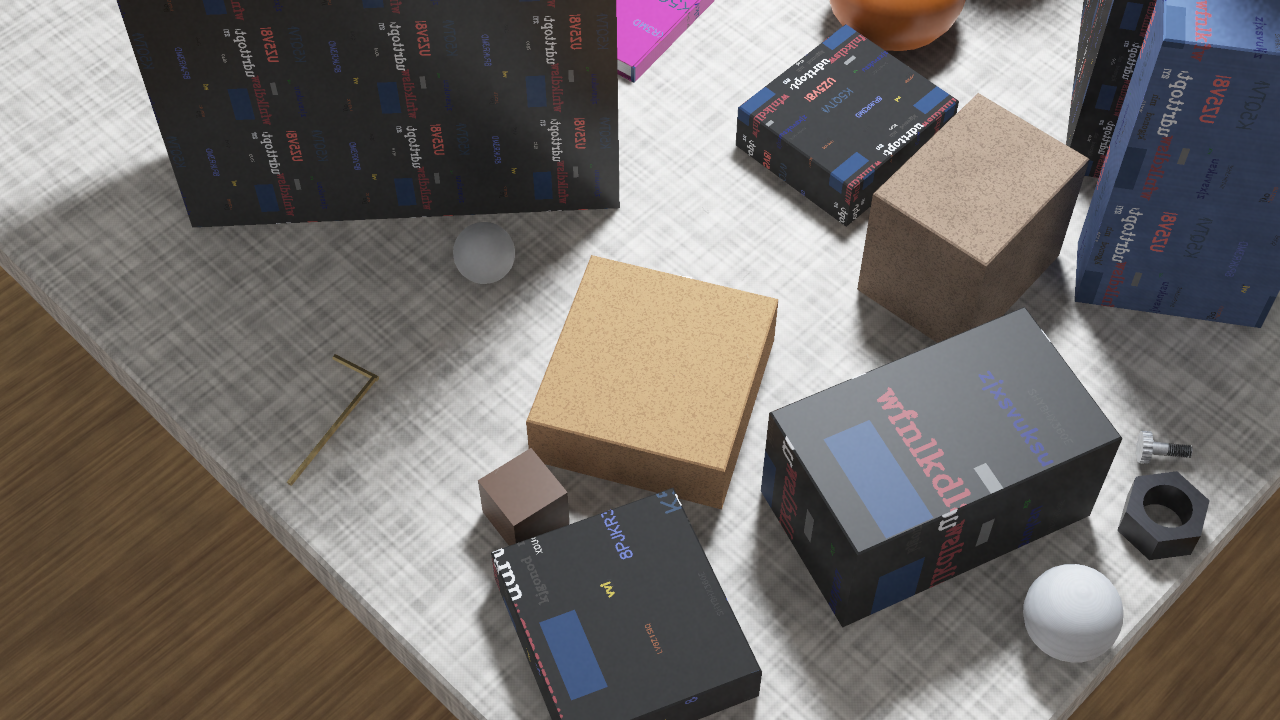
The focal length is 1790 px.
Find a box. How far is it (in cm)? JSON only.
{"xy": [842, 122], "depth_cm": 86.7}
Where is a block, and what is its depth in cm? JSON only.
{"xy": [523, 499], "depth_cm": 75.2}
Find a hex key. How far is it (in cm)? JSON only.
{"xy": [340, 418], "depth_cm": 80.3}
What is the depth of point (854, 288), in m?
0.85
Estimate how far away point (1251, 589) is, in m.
1.50
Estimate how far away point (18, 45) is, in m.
0.94
